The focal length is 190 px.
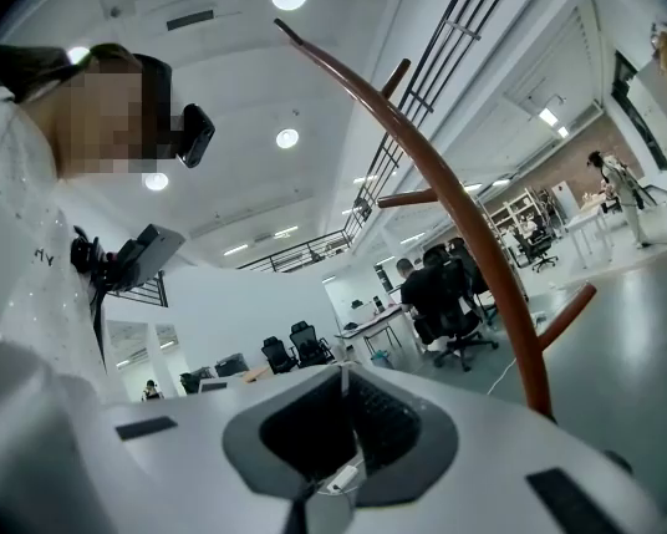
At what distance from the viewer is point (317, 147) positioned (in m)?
5.473

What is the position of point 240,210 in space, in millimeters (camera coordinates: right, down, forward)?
(-3519, -2129, 6635)

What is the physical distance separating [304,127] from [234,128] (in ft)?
6.302

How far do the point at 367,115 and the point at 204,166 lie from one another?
4755 mm

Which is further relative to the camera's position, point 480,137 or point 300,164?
point 300,164

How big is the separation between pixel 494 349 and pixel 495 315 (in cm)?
87.9

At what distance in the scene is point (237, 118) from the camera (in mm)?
3869

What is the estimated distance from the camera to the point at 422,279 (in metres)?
1.753

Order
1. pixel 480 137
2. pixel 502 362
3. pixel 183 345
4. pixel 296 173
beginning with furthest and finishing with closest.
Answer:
pixel 296 173 > pixel 183 345 > pixel 480 137 > pixel 502 362

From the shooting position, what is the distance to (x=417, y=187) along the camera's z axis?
3.286 m

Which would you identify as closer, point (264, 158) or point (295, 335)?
point (295, 335)

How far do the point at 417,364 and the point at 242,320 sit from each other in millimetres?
4129

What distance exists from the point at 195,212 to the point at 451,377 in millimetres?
8067

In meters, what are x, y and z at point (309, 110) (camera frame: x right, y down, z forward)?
(-0.700, -4.271, 4.276)

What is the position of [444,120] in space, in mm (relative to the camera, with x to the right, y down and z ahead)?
(1594, -2167, 2084)

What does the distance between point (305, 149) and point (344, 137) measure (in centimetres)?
129.5

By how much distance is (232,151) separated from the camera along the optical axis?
4600 millimetres

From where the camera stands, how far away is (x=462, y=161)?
3.253 metres

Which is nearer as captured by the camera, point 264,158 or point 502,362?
point 502,362

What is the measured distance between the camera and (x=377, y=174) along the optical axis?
174.39 inches

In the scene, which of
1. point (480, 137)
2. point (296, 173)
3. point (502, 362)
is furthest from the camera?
point (296, 173)

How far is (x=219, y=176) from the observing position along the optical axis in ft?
16.847

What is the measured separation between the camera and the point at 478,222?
0.177 meters
